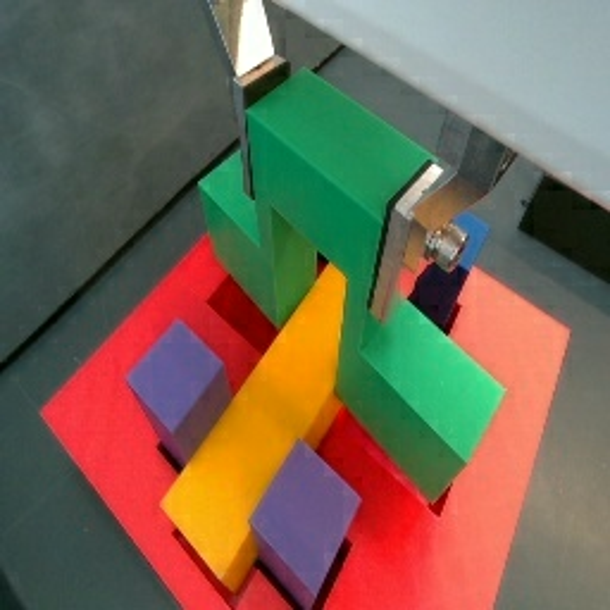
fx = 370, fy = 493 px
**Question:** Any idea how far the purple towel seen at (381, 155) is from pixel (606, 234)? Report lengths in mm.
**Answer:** Not found.

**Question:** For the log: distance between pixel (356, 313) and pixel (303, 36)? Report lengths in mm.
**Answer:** 392 millimetres.

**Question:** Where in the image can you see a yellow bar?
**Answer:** (268, 425)

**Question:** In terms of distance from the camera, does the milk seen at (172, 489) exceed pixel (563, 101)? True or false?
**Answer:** Not in frame.

